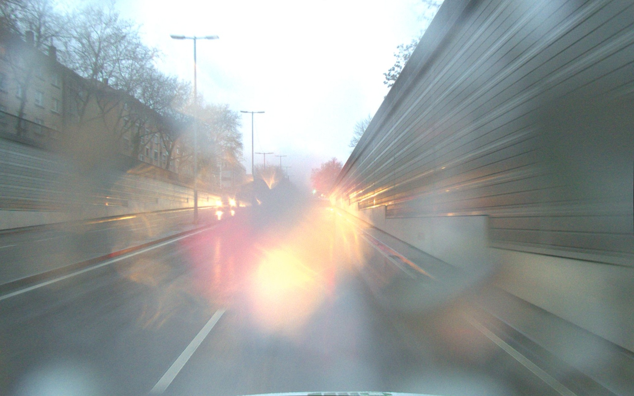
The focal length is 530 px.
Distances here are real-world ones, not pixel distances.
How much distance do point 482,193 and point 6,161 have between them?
22963mm

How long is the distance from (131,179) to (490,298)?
37774 millimetres

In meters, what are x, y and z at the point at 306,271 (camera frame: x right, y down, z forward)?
(-0.72, 3.29, 24.15)

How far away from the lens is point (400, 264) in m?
12.6

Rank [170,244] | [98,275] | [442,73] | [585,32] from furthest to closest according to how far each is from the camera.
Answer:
[170,244]
[442,73]
[98,275]
[585,32]

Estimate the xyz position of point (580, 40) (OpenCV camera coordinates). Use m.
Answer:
(2.89, -1.65, 5.97)

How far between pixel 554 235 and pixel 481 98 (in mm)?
3427

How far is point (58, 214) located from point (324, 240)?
15422 mm

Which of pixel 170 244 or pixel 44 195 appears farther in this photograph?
pixel 44 195

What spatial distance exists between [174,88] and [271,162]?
14.6 metres

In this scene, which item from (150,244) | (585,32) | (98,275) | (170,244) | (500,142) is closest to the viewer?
(585,32)

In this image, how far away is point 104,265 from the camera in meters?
11.5

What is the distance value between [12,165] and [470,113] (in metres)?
22.4

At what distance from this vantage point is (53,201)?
28.8 meters

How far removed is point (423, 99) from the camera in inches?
554

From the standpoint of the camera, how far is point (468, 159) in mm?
10069

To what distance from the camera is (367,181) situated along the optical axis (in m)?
28.4

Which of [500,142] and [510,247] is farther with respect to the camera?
[500,142]

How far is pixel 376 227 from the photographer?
24.5 m

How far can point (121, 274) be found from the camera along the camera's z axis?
10565 mm

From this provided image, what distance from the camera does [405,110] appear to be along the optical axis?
16671mm

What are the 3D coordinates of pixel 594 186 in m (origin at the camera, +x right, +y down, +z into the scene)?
(2.88, -0.09, 5.63)
